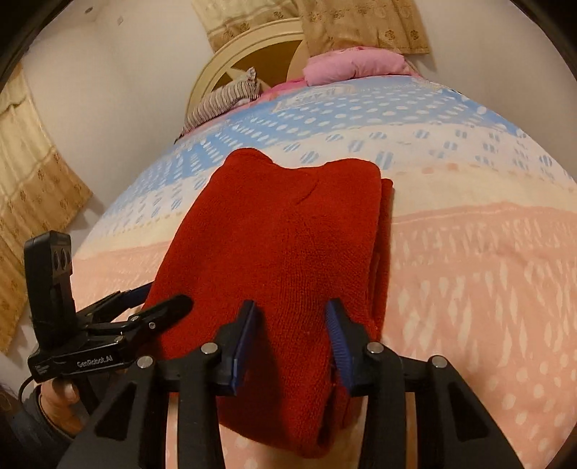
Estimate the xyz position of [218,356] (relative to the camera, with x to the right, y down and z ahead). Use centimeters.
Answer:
(-2.6, 4.0, 7.1)

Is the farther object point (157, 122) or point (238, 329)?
point (157, 122)

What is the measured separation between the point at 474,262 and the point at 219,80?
1867 mm

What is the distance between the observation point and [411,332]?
116 mm

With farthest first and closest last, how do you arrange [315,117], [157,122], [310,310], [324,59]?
[157,122]
[324,59]
[315,117]
[310,310]

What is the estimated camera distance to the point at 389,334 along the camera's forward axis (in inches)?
4.78

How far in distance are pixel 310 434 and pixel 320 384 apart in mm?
29

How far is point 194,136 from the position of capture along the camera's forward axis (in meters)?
0.99

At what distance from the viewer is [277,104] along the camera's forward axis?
2.462ft

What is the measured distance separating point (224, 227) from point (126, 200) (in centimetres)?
78.5

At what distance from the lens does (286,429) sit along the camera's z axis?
0.269ft

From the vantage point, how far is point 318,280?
0.13 meters

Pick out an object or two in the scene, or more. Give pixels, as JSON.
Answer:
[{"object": "headboard", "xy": [252, 47]}]

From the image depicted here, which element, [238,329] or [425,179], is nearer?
[238,329]

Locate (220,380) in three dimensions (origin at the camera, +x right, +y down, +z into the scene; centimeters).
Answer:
(-2.4, 4.4, 6.3)

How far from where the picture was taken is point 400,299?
0.14m

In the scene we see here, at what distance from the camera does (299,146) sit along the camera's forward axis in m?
0.34

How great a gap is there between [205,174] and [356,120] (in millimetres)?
328
